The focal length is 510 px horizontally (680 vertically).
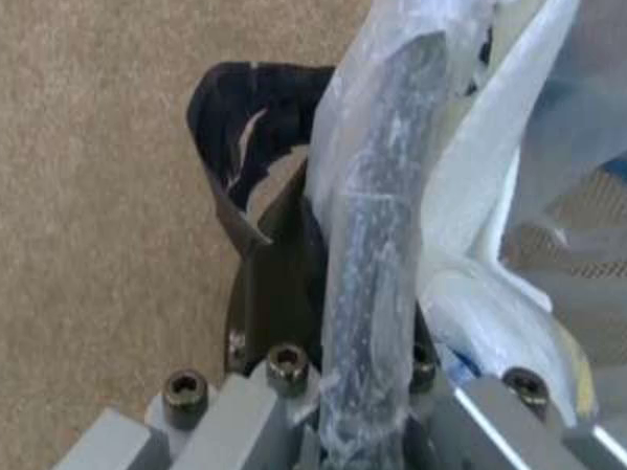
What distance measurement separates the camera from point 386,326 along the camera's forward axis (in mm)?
91

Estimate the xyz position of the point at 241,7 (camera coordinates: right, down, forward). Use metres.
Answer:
(-0.062, -0.147, 0.435)

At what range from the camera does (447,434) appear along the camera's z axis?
3.63 inches

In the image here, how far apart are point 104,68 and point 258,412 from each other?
0.363 metres

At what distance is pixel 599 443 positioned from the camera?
3.24 inches

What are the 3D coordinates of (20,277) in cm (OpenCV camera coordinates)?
(-20.2, 2.2, 33.3)

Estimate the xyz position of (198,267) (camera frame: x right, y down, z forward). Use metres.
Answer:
(-0.084, 0.018, 0.365)

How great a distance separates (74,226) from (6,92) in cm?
9.9

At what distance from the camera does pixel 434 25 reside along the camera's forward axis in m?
0.096

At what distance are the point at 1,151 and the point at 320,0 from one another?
28.0 cm

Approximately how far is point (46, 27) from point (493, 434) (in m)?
0.415

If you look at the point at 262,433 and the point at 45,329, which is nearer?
the point at 262,433

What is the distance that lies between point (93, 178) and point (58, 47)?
3.59 inches

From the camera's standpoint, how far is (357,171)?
9.4cm

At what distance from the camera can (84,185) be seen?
360 millimetres

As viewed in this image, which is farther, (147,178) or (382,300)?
(147,178)

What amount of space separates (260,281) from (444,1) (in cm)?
6.0

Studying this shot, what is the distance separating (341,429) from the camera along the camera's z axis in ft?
0.296

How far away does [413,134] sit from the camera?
0.313ft

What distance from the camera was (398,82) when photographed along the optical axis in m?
0.095

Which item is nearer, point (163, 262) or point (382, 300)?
point (382, 300)
